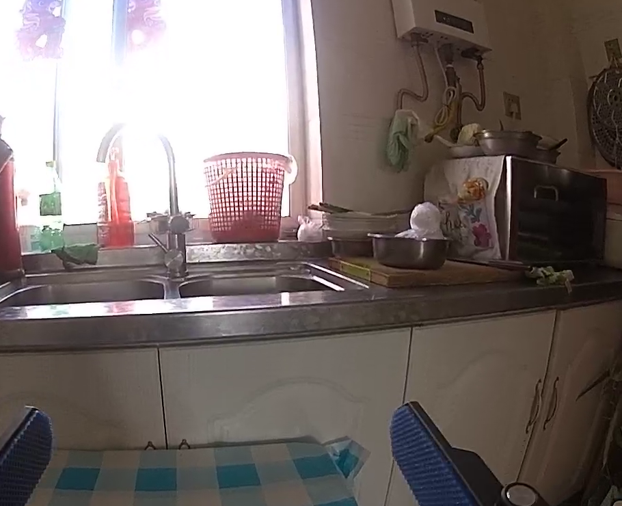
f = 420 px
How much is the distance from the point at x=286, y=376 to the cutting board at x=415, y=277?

Around 29.4 centimetres.

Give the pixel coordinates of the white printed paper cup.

I don't see any white printed paper cup in this image.

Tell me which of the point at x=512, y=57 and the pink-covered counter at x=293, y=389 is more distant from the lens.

I can't spot any pink-covered counter.

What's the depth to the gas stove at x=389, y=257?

I can't see the gas stove here.

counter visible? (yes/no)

yes

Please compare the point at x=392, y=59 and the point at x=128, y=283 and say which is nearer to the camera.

The point at x=128, y=283.

